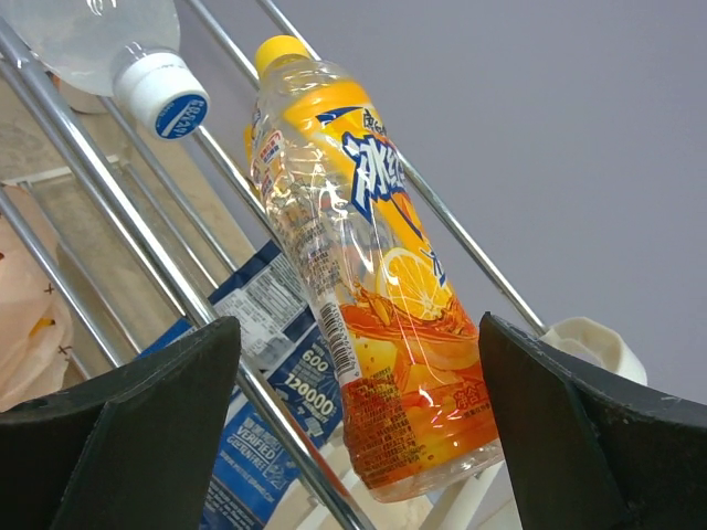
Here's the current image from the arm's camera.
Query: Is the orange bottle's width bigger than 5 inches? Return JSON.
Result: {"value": false}
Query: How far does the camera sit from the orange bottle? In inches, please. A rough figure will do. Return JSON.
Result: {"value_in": 6}
